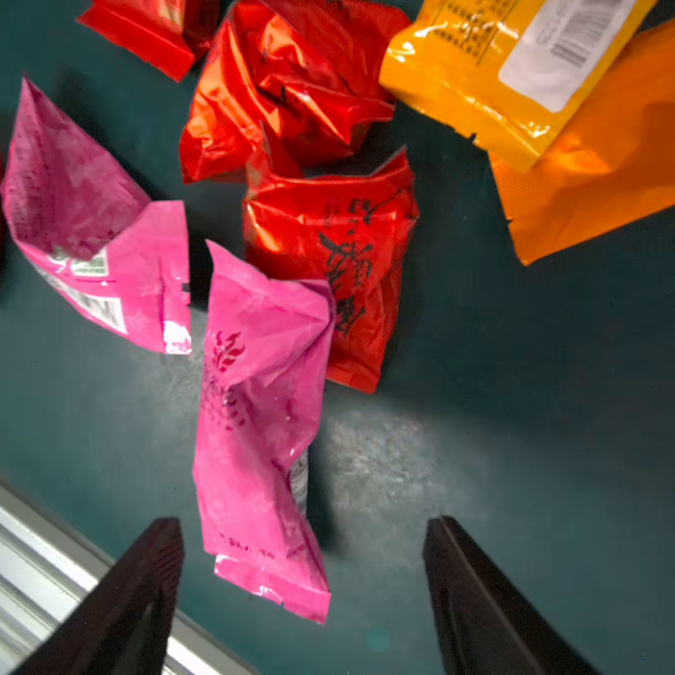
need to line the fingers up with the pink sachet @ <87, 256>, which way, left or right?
Should be left.

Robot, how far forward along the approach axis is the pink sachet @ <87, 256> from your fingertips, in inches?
About 3.2 in along the axis.

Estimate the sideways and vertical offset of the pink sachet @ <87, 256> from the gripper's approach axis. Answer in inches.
You'd move 3.1 in left and 1.8 in up.

